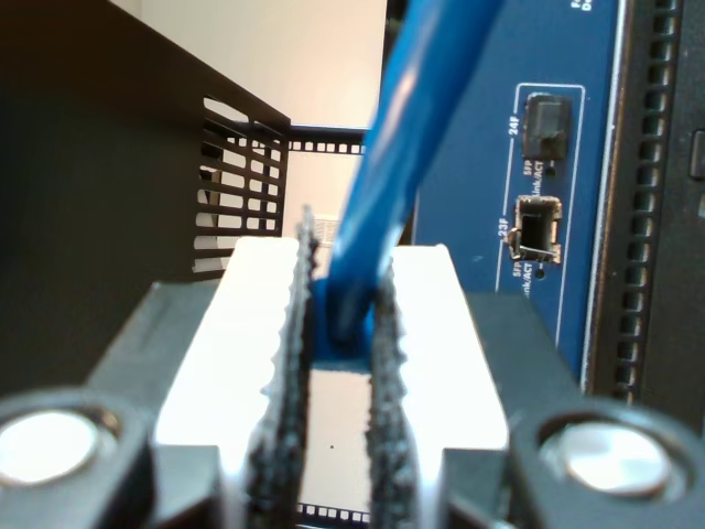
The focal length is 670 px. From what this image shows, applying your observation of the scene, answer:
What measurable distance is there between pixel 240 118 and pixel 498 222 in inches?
14.86

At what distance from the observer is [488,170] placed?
0.168 m

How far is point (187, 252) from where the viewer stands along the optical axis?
0.409 metres

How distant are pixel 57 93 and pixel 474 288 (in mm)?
194

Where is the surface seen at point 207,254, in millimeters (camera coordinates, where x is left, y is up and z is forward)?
(100, 5, 441)

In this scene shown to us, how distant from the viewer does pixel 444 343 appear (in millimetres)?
81

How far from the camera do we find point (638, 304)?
15.3cm

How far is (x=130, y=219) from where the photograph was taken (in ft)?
1.107

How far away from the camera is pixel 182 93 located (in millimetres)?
375

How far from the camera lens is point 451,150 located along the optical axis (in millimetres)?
170

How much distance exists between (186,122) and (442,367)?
34.1cm

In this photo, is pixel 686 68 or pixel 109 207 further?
pixel 109 207

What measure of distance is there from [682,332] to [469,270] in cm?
5.0

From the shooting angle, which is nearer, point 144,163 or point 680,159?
point 680,159

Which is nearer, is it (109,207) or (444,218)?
(444,218)

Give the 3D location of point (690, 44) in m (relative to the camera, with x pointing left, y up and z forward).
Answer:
(-0.073, 0.048, 0.150)

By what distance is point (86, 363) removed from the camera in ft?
1.036
